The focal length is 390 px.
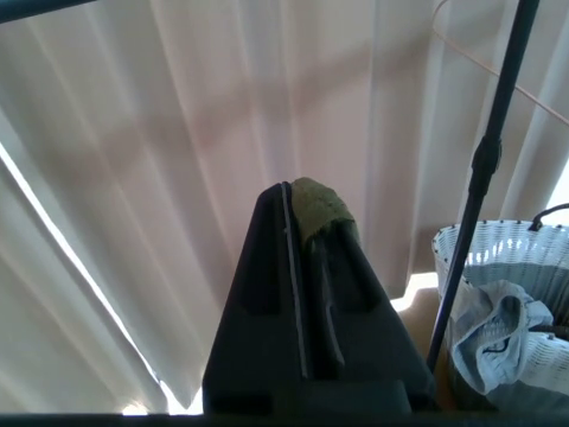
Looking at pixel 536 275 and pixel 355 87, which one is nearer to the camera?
pixel 355 87

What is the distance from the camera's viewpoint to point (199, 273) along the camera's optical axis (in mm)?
807

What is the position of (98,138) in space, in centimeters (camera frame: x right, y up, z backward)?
(-29.4, 11.9, -59.0)

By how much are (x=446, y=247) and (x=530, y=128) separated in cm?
45.2

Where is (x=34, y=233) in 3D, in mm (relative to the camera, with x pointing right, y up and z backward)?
(-401, -31, -593)

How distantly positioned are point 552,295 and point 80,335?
1.134 metres

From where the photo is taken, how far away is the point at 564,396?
0.753 meters

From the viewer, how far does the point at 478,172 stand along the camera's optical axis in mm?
557

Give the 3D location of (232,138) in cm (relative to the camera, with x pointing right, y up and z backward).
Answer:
(-9.3, 13.4, -67.9)

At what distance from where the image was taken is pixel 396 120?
0.839 meters

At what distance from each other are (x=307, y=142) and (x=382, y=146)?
0.188 m

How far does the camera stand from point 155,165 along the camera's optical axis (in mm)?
615

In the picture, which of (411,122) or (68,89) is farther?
(411,122)

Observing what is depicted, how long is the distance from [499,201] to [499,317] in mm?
657

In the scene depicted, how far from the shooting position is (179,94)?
24.61 inches

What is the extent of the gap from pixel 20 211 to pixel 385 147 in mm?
717

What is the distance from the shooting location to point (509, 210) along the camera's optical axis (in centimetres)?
127.9

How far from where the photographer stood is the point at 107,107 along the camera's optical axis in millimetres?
551

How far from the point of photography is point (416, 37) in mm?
729

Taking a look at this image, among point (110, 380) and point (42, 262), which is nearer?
point (42, 262)

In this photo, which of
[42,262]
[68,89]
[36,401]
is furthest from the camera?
[36,401]

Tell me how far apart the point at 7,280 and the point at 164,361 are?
42.0 cm

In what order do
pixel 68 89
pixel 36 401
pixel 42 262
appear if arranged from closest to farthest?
pixel 68 89, pixel 42 262, pixel 36 401
